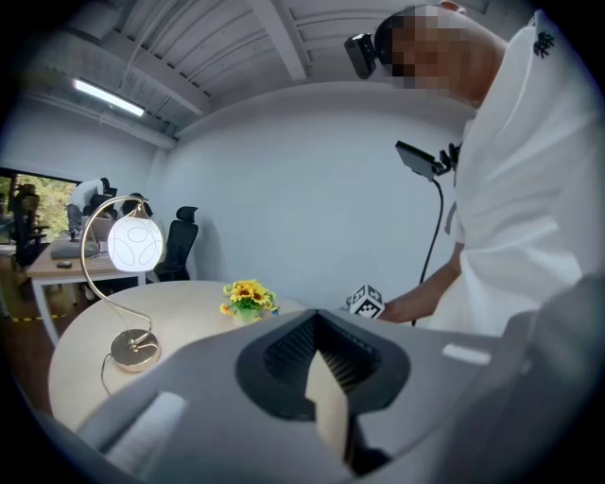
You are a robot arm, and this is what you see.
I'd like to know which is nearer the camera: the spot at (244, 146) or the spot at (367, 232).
The spot at (367, 232).
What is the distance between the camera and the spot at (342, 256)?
3.2 feet.
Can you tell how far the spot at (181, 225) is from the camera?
4.0 feet.
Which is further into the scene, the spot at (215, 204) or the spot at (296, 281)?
The spot at (215, 204).
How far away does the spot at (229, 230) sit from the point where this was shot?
4.4 feet.
